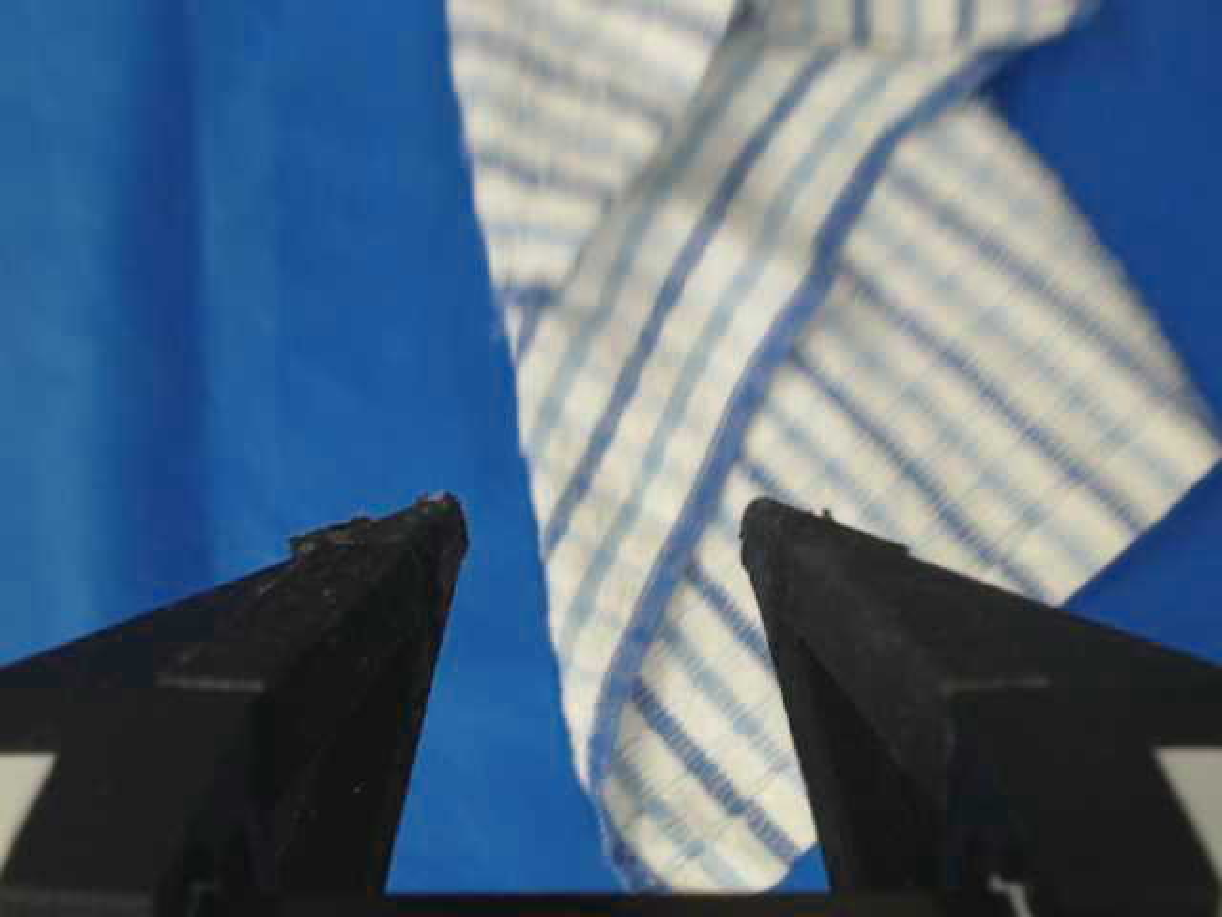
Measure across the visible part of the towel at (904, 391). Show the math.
Physical size ≈ 15.3 cm
Edge pixels: (525, 458), (1167, 346)
Size in the image = √((1167 − 525)² + (458 − 346)²) = 652 px
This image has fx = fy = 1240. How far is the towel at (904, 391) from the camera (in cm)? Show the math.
Depth = focal length × physical size ÷ size in the image = 1240 × 15.3 ÷ 652 = 29.1 cm
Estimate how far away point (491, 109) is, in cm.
30.7
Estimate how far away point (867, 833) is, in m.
0.117
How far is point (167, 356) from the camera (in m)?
0.297
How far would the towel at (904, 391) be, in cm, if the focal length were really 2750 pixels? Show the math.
Depth = focal length × physical size ÷ size in the image = 2750 × 15.3 ÷ 652 = 64.5 cm
